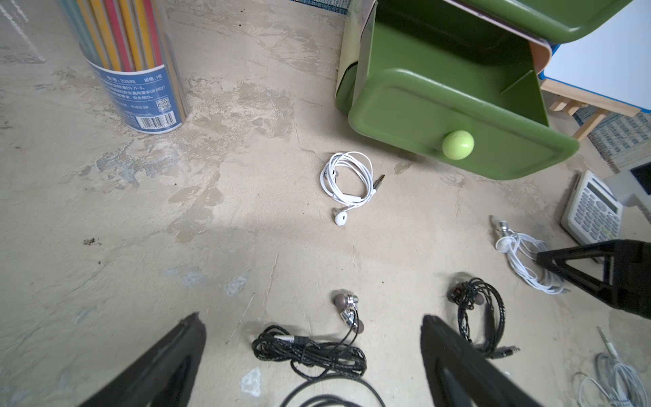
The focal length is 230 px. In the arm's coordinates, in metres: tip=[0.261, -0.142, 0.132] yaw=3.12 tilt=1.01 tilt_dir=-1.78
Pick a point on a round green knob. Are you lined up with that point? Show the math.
Round green knob: at (457, 141)
Going straight down, the gripper lands at: (278, 330)
Error right in the picture ~ 0.127 m
Error up in the picture ~ 0.130 m
Picture right, in the arm's axes = (cos(yaw), sin(yaw)) = (cos(3.12), sin(3.12)) = (-1.000, 0.022)
Picture up, in the arm's axes = (-sin(yaw), cos(yaw)) = (-0.022, -1.000)
Move = error right * picture right + error up * picture up = 0.127 * (-1.000, 0.022) + 0.130 * (-0.022, -1.000) = (-0.130, -0.127) m
New position = tip + move = (0.261, -0.142) + (-0.130, -0.127) = (0.131, -0.269) m
Length of the move = sqrt((-0.130)**2 + (-0.127)**2) = 0.182 m
Lined up (within 0.02 m)? 0.182 >= 0.02, so no
